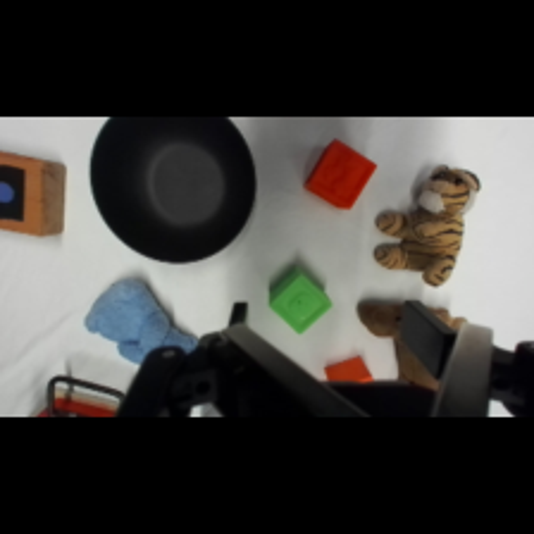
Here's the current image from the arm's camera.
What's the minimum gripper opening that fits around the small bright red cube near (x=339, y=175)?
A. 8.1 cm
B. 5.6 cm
B
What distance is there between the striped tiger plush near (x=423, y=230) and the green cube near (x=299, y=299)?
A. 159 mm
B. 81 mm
A
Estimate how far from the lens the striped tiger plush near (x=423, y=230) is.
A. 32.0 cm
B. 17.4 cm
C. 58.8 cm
A
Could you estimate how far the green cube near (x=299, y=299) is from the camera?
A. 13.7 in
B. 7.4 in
A
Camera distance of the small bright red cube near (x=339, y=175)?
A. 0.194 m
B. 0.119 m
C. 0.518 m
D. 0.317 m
D
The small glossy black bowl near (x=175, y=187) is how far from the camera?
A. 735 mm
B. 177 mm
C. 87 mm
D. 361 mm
D
